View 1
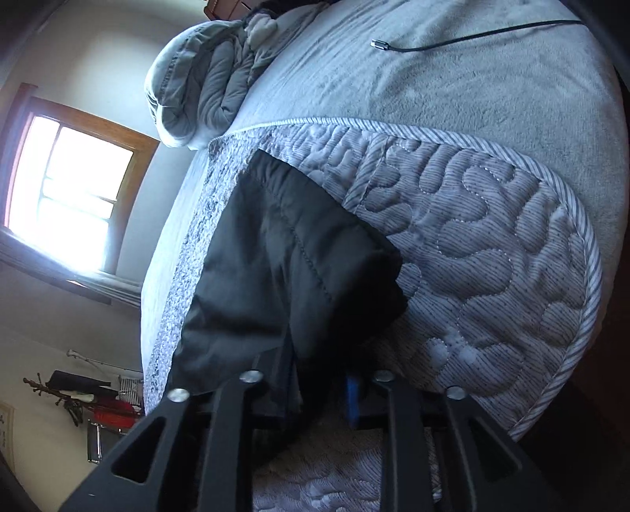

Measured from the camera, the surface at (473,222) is 9 cm away.
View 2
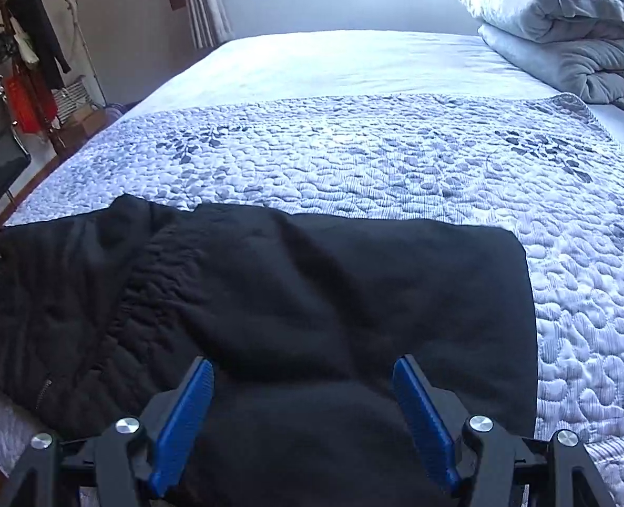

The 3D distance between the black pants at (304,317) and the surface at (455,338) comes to 9 cm.
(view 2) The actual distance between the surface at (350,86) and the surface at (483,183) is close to 47 cm.
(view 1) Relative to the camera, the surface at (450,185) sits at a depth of 11 cm.
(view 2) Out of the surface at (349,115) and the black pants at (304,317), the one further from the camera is the surface at (349,115).
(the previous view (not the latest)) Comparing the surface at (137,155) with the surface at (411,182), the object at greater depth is the surface at (137,155).
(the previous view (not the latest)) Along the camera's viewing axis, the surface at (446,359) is 9 cm out.
